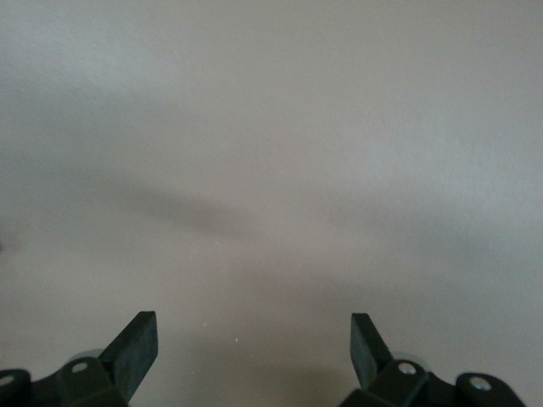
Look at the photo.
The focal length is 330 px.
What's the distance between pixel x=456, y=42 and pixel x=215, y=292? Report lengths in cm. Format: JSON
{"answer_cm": 31.0}
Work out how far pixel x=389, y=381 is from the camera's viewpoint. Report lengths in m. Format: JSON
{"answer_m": 0.099}
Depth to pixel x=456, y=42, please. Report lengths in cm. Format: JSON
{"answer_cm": 27.7}
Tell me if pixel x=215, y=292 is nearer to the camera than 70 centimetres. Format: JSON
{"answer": true}
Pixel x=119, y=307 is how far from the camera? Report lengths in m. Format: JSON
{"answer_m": 0.319}
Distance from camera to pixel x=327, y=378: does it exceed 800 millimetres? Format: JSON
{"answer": false}
